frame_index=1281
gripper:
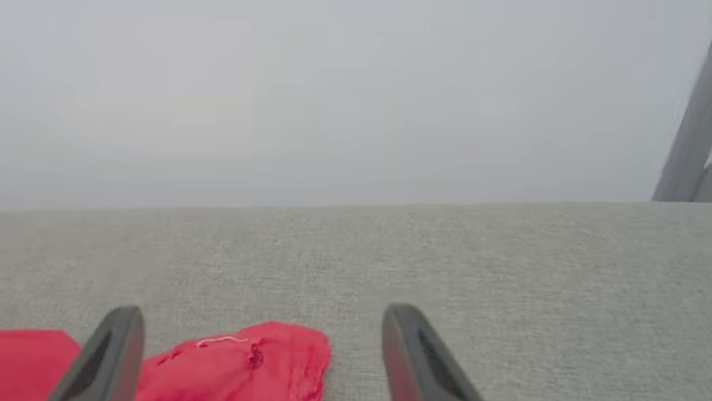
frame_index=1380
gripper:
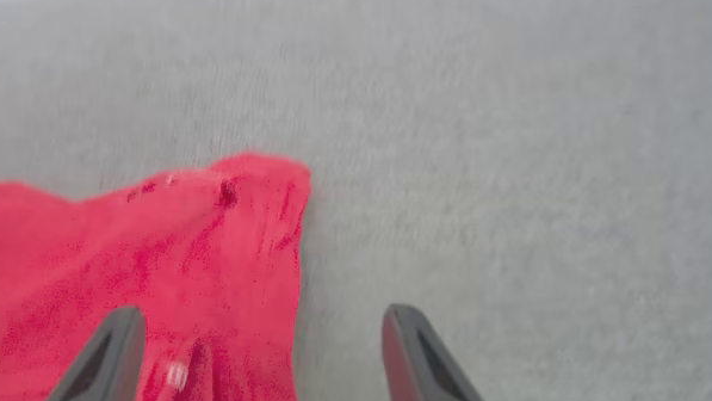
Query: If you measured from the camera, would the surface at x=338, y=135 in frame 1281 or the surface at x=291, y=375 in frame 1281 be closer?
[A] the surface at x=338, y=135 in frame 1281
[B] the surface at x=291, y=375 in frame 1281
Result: B
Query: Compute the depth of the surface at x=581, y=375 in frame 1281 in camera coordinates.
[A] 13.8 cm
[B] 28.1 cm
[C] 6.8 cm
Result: B
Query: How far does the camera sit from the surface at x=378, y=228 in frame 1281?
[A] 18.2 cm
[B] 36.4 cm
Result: B
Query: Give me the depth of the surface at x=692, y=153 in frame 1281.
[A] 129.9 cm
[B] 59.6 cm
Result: B
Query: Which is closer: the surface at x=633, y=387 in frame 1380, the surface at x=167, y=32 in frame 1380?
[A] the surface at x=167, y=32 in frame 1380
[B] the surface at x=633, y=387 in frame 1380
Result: B
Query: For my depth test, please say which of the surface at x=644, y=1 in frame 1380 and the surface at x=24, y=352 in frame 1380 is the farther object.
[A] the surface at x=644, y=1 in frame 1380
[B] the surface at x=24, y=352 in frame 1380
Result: A
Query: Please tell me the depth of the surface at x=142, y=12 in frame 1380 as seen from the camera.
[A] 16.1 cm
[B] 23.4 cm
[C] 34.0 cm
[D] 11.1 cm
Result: C
